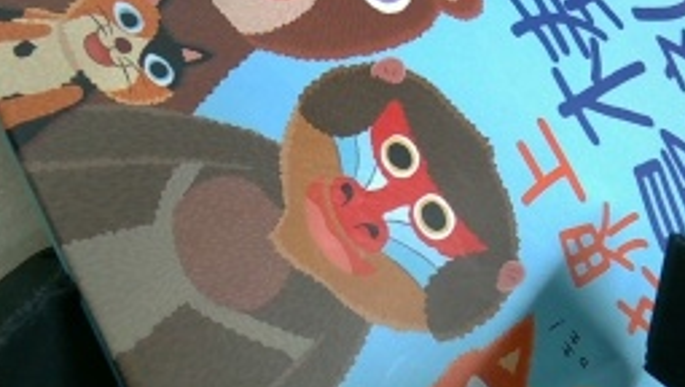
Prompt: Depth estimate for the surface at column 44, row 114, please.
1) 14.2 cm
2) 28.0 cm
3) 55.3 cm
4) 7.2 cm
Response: 4) 7.2 cm

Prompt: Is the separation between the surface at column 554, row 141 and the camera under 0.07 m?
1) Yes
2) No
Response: 2) No

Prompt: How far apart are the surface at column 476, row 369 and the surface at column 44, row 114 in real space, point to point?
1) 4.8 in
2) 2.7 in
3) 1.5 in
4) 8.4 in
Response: 2) 2.7 in

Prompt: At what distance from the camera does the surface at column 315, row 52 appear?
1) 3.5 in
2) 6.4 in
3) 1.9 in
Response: 1) 3.5 in

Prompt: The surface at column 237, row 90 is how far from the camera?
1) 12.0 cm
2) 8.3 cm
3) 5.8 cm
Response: 2) 8.3 cm

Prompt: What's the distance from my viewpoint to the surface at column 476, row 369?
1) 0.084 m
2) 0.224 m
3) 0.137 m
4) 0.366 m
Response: 1) 0.084 m

